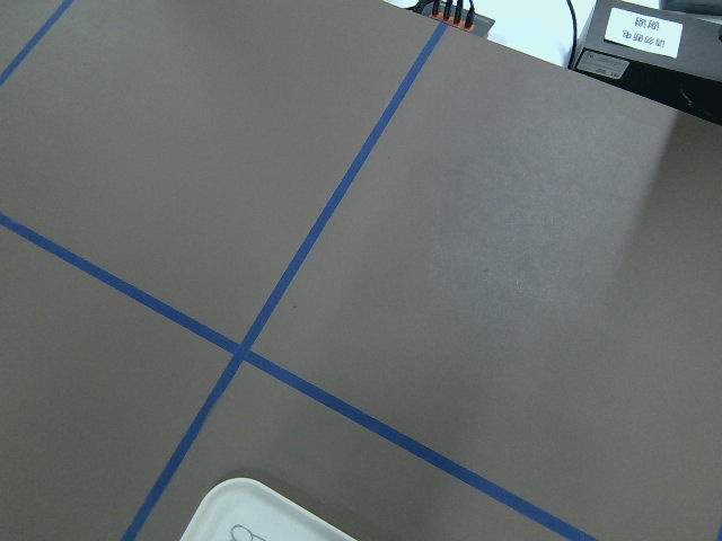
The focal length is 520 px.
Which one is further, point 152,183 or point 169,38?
point 169,38

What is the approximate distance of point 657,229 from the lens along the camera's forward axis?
0.47 meters

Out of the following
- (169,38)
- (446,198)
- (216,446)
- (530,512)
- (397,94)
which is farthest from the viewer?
(169,38)

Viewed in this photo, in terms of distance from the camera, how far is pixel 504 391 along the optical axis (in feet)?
1.42

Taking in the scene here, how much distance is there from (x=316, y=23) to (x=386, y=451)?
1.461 ft

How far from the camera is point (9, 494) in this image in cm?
42.7

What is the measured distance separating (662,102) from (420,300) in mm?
390

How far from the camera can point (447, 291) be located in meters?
0.46

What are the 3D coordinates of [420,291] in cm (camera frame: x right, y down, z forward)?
(5.2, 2.0, 46.4)

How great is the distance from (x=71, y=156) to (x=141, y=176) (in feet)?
0.27

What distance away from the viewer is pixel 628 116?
50.9 centimetres

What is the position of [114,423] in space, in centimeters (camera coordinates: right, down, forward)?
(-20.9, 13.1, 44.1)

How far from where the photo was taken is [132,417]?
0.44 metres

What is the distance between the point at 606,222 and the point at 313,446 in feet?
1.07

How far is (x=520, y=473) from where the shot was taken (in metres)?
0.41

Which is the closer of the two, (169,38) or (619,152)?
(619,152)

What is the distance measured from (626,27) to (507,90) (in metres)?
0.19

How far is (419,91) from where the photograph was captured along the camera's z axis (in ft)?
1.74

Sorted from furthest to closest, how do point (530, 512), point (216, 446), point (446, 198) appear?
point (446, 198), point (216, 446), point (530, 512)

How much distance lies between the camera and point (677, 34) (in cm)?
58.1

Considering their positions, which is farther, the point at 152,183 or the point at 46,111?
the point at 46,111

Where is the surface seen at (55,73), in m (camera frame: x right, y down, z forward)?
(-0.331, -0.212, 0.562)

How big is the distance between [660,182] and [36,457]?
604 millimetres
